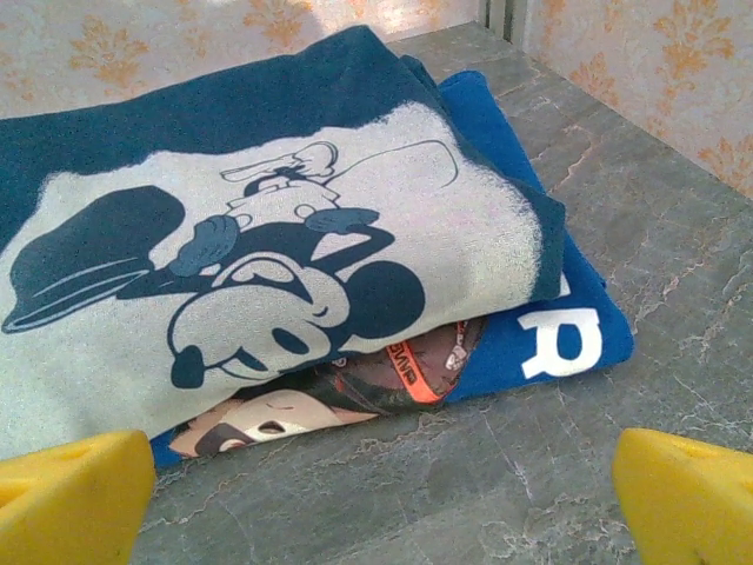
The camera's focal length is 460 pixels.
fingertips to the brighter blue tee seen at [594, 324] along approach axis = 6.9 cm.
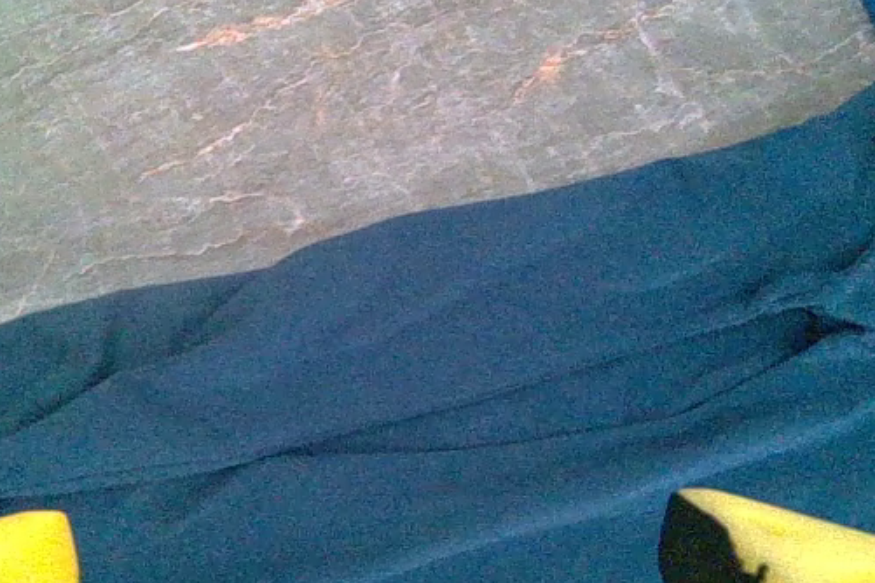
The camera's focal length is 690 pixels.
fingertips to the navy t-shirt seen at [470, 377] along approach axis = 17.7 cm.
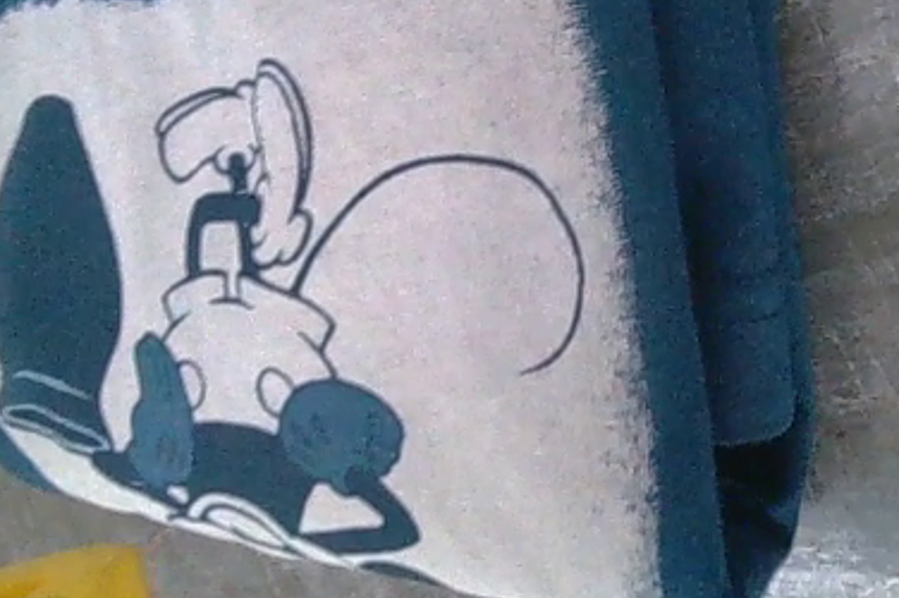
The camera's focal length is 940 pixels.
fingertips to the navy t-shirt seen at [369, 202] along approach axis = 6.4 cm.
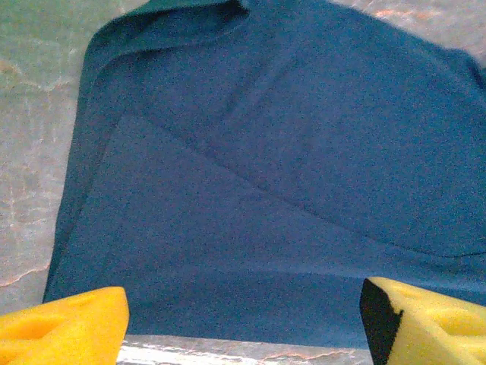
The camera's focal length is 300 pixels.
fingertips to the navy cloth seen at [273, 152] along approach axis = 16.2 cm.
